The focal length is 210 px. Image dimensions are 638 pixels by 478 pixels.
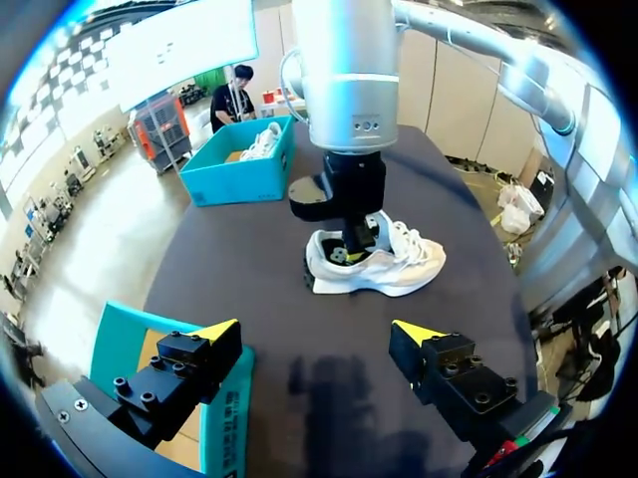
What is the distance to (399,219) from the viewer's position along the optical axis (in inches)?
20.27

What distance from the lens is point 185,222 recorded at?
0.565 meters

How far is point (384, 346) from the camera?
0.331 metres

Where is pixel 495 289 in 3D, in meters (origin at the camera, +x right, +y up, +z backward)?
(0.433, -0.109, -0.364)

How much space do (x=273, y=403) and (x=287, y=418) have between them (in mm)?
36

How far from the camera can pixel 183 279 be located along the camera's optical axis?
439 millimetres

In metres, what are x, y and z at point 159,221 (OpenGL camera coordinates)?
(-1.734, 0.249, -1.855)

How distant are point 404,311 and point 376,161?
28.8cm

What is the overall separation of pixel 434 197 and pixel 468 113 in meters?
2.111

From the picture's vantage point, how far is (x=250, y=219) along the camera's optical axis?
548 millimetres

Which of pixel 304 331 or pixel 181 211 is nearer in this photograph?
pixel 304 331

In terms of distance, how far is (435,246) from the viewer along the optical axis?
0.377 metres

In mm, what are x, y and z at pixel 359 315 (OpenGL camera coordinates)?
(79, -133, -373)

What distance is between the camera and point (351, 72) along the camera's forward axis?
128 mm

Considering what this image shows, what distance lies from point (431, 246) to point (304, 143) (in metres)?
0.673

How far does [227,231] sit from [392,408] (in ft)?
1.799

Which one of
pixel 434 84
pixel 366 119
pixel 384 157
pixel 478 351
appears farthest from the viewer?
pixel 434 84

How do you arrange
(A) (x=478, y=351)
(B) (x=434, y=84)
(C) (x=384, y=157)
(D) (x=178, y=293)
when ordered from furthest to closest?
(B) (x=434, y=84)
(C) (x=384, y=157)
(D) (x=178, y=293)
(A) (x=478, y=351)

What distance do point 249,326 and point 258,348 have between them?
48 millimetres

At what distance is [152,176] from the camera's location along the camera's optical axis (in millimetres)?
2603

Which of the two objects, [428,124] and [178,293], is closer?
[178,293]

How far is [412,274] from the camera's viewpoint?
1.177ft

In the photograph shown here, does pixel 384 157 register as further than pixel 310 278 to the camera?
Yes
